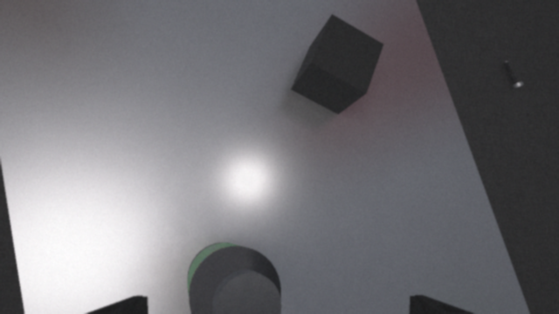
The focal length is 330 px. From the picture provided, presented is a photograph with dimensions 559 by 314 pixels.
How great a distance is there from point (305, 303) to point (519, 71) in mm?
372

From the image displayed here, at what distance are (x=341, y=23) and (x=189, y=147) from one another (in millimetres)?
161

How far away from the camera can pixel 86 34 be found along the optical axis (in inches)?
10.36

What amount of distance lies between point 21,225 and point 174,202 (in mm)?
100

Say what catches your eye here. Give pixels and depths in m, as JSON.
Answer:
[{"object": "block", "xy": [338, 65], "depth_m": 0.262}, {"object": "bottle", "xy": [234, 287], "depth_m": 0.146}]

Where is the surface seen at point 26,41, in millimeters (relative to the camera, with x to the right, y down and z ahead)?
(-192, -88, 250)

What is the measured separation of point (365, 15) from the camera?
1.138ft

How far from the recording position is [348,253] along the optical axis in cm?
28.5

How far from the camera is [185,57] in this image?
0.28 metres

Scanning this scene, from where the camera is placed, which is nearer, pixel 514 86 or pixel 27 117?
pixel 27 117

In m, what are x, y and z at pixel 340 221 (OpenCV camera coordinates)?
(0.053, 0.057, 0.289)

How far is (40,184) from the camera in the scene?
0.23 m

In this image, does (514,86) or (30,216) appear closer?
(30,216)

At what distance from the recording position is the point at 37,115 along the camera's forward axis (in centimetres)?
24.1

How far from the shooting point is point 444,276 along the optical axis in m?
0.31

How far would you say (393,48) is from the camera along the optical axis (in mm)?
348

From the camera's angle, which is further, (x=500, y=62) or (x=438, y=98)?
(x=500, y=62)

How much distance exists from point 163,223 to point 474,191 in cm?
30.1
